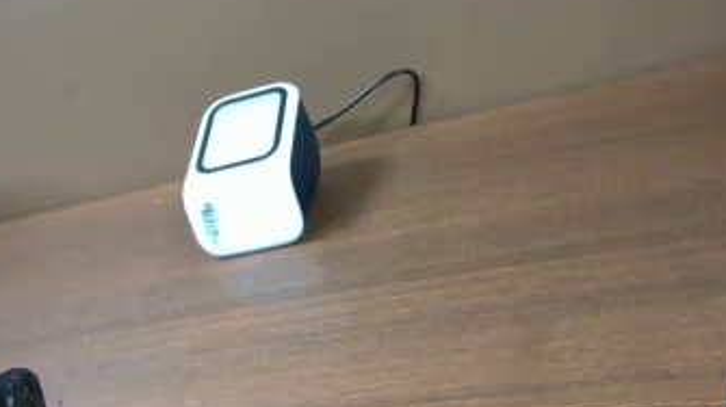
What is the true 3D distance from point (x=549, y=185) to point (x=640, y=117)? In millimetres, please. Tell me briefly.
Roughly 102 mm.
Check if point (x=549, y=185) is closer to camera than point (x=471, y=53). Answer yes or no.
yes
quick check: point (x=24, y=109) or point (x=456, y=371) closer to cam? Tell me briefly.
Point (x=456, y=371), by the look of it.
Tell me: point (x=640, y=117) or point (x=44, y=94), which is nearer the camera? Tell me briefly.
I'd say point (x=640, y=117).
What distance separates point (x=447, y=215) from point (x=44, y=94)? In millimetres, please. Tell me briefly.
Close to 449 mm.
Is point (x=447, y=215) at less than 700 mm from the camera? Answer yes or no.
yes
